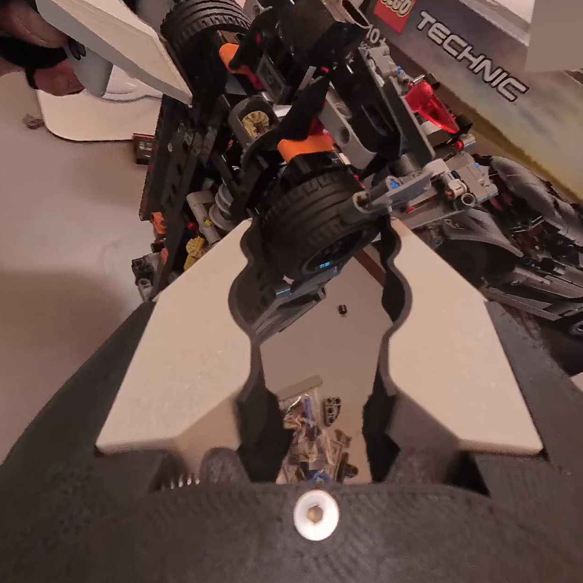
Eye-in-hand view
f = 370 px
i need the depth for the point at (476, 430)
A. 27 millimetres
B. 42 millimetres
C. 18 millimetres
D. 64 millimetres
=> D
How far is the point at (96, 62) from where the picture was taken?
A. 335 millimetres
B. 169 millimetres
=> B
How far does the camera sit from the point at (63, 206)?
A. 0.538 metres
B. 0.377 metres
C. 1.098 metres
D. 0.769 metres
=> B
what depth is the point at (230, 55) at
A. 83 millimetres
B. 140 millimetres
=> B
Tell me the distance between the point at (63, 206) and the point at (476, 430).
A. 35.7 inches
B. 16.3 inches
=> B
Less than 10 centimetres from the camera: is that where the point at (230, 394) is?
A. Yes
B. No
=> A
